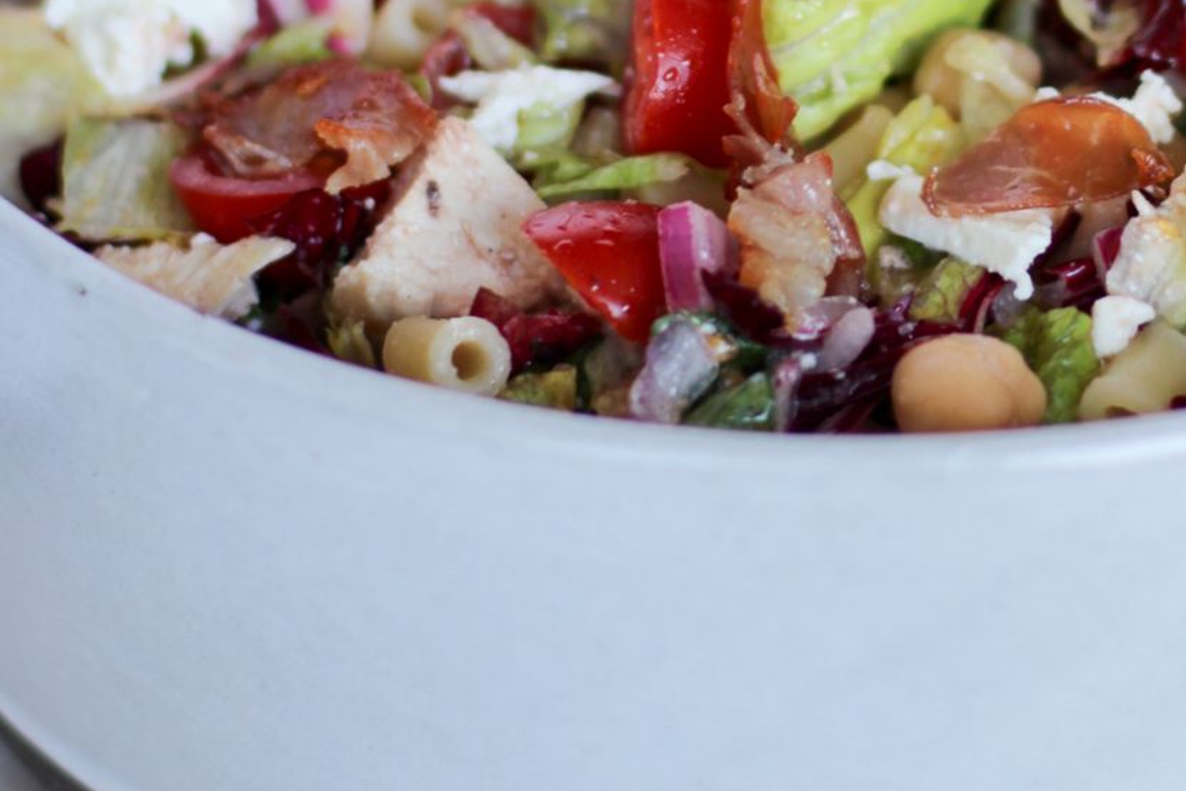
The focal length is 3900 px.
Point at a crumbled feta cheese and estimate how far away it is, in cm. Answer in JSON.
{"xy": [155, 7], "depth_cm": 40.6}
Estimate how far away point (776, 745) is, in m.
0.330
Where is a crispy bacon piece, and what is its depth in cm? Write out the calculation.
Position in the image: (319, 123)
Opposite edges: (205, 132), (435, 116)
Span in pixels = sqrt((435 - 205)^2 + (132 - 116)^2) = 231 px
Real span ≈ 2.3 cm
Depth = focal length * real span / span in pixels = 3900 * 2.3 / 231 = 38.8 cm
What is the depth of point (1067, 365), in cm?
36.7
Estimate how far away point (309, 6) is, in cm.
41.6
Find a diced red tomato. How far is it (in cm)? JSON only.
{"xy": [680, 67], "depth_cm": 39.3}
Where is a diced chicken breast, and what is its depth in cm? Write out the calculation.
Position in the image: (448, 239)
Opposite edges: (338, 316), (524, 183)
Span in pixels = sqrt((524 - 338)^2 + (316 - 183)^2) = 229 px
Real span ≈ 2.2 cm
Depth = focal length * real span / span in pixels = 3900 * 2.2 / 229 = 37.5 cm
